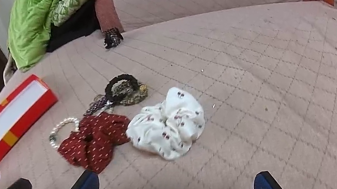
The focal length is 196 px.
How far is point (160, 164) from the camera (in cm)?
20.7
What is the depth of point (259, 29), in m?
0.36
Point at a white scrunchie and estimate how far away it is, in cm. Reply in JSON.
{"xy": [168, 128], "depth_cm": 19.6}
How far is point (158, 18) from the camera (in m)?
0.57
